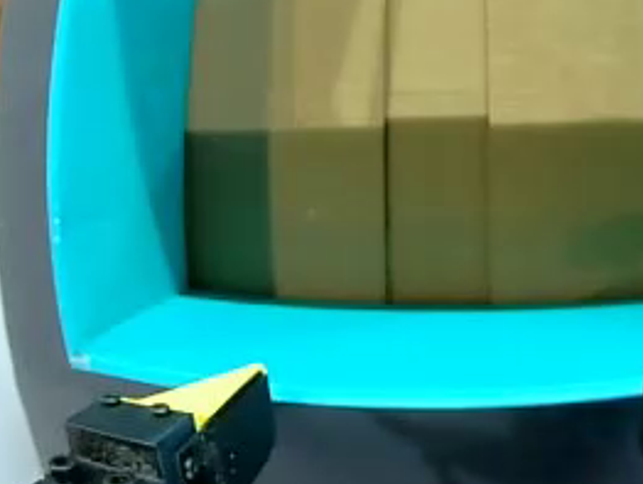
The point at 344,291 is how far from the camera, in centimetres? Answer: Its depth is about 34.4 centimetres.
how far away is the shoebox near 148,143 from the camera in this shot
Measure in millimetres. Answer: Somewhere near 318 millimetres.
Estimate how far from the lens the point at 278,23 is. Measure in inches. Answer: It's 13.2 inches away.
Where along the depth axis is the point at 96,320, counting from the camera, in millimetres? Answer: Somewhere near 268 millimetres.
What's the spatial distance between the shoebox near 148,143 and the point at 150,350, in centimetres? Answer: I'd say 13.2 centimetres.
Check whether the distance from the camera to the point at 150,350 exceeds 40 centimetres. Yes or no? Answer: no
